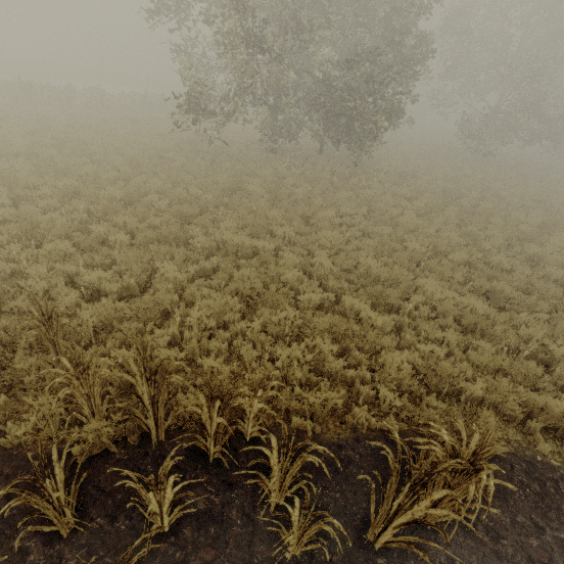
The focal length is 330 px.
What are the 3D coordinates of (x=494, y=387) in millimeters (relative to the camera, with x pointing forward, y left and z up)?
(5603, -3644, -1823)

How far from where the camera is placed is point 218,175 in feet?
45.7

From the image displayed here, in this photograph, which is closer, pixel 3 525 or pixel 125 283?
pixel 3 525

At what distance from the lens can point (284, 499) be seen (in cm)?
407

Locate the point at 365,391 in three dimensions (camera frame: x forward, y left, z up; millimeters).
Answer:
(5373, -1372, -1815)

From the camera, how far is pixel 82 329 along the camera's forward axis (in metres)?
5.59

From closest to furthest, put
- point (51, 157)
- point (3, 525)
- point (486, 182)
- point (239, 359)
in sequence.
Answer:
point (3, 525) → point (239, 359) → point (51, 157) → point (486, 182)

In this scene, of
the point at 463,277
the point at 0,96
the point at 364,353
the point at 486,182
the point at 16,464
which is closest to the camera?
the point at 16,464

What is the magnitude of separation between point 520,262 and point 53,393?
12.8 meters

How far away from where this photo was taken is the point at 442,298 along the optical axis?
8005mm

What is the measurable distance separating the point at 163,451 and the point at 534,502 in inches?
201

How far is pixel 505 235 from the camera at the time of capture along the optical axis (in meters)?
12.2

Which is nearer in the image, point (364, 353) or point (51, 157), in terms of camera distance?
point (364, 353)

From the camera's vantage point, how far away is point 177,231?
898cm

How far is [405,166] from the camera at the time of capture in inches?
909

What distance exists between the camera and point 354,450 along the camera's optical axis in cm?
474

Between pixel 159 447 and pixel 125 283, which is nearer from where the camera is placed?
pixel 159 447

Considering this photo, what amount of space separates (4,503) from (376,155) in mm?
26632

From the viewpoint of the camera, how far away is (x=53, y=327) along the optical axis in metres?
4.77

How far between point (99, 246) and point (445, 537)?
8.35 m
